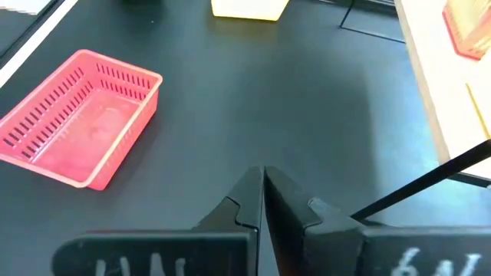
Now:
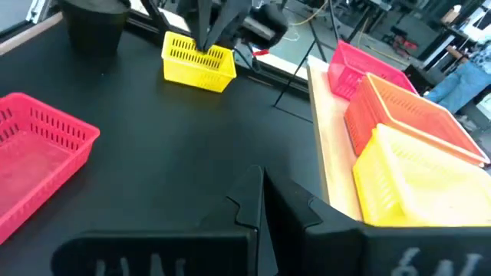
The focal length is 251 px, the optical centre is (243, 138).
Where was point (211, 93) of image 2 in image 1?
[265, 23]
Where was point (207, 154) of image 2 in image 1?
[272, 90]
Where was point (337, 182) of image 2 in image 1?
[447, 99]
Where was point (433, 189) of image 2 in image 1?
out of view
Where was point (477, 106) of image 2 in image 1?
out of view
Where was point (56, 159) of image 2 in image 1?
[128, 111]
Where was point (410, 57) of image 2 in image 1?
out of view
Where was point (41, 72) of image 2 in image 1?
[97, 29]
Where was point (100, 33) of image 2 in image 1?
out of view
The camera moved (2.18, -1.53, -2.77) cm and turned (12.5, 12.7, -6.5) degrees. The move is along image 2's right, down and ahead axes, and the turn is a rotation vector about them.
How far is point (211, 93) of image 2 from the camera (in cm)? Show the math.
Same point in image 1: (265, 23)
Lens distortion: small
With the camera's turn undone = (265, 23) rotated by (-12.5, -12.7, 6.5) degrees = (218, 84)
Shift in y = 84 - 93 = -9 px, too small to triangulate
Depth by eye ≈ 55.4 cm
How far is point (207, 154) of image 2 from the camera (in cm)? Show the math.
Same point in image 1: (272, 90)
Lens distortion: small
With the camera's turn undone = (272, 90) rotated by (-12.5, -12.7, 6.5) degrees = (218, 146)
Shift in x = 218 - 207 = 11 px
Pixels from centre = 218 - 243 = -25 px
Depth = (focal length × move right - pixels from centre × move ahead) / shift = (251 × 2.18 - (-25) × (-2.77)) / 11 = (547.18 - 69.25) / 11 = 477.93 / 11 = 43.4 cm
